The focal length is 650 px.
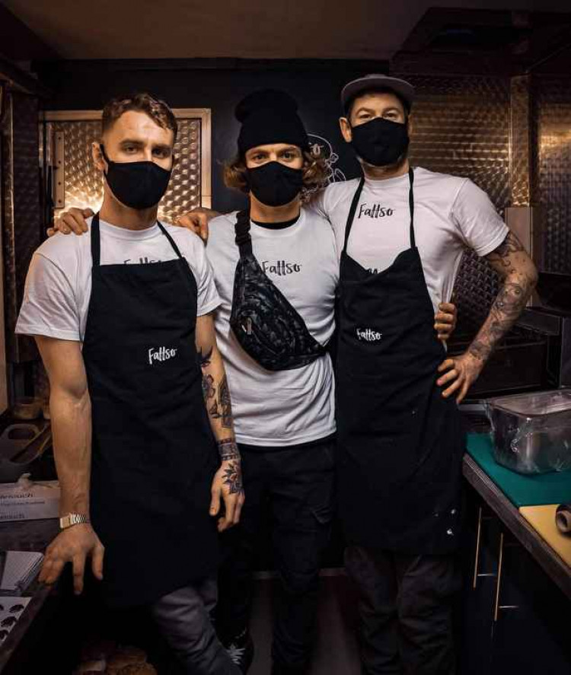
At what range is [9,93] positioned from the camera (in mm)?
2855

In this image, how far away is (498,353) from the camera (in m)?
2.43

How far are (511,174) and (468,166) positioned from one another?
231 millimetres

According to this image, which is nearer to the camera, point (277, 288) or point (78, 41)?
point (277, 288)

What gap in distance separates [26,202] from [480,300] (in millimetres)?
2306

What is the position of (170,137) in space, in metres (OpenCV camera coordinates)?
(-0.32, -0.56, 1.83)

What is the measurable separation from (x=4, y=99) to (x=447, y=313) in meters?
2.09

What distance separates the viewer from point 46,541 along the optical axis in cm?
197

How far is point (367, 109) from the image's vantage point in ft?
6.76

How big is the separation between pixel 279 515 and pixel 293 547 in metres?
0.12

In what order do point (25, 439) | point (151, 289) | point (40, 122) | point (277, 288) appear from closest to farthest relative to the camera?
point (151, 289)
point (277, 288)
point (25, 439)
point (40, 122)

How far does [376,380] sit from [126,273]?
846 millimetres

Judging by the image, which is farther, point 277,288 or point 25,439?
point 25,439

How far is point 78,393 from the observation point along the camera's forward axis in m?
1.69

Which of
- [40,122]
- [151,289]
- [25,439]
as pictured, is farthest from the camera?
[40,122]

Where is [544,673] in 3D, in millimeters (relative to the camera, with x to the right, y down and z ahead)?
(633, 822, 1587)

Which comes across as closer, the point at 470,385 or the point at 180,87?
the point at 470,385

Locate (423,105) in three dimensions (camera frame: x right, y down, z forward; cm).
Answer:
(70, -118, 331)

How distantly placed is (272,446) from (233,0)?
5.43 ft

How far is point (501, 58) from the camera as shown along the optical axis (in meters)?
3.21

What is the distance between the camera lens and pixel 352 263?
2117 millimetres

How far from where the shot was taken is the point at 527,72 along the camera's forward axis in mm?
3279

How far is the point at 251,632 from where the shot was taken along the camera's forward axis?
2877mm
